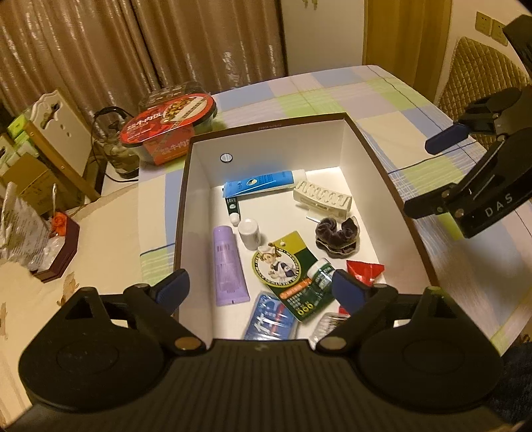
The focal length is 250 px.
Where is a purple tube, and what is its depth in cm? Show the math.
Pixel: (227, 266)
Edge pixels: (222, 225), (233, 304)
Span in pixels = sqrt((233 - 222)^2 + (304 - 225)^2) = 80 px
True span: about 11.1 cm
Depth = focal length * true span / span in pixels = 250 * 11.1 / 80 = 34.7 cm
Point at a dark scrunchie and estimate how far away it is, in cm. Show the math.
Pixel: (337, 234)
Edge pixels: (315, 238), (359, 237)
Span in pixels = sqrt((359 - 315)^2 + (238 - 237)^2) = 44 px
True span: about 6.0 cm
Depth = focal length * true span / span in pixels = 250 * 6.0 / 44 = 34.1 cm
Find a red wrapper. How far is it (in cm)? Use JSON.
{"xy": [364, 270], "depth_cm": 28.1}
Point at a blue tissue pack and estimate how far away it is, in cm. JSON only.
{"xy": [271, 320], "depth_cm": 26.3}
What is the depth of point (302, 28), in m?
1.005
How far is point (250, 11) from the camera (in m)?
1.091
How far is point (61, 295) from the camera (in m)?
0.630
